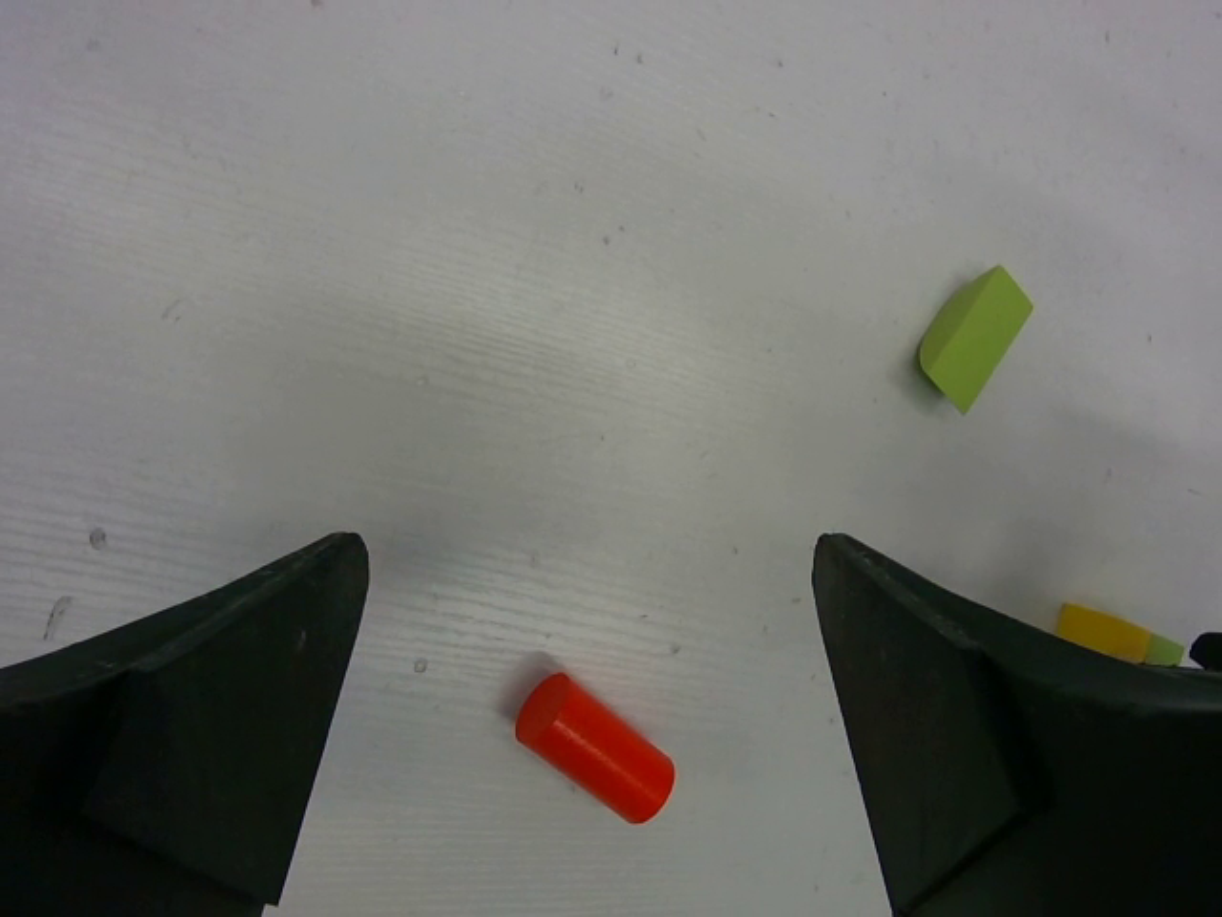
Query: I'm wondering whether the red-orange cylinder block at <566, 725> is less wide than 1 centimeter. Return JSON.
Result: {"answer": false}
